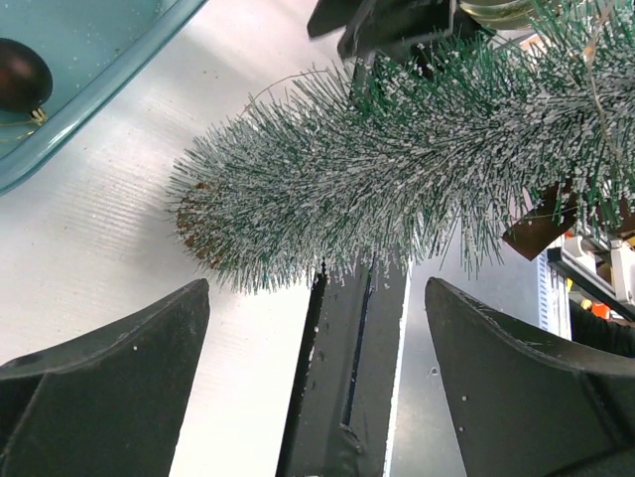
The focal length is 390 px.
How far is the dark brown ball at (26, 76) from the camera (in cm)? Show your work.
Real size ≈ 4.3 cm
Edges: (26, 46), (26, 111)
Apparent size = 111 - 46 = 65 px
Depth = focal length · real size / apparent size = 390 · 4.3 / 65 = 25.8 cm
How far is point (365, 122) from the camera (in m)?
0.171
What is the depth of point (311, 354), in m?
0.388
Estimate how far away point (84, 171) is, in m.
0.305
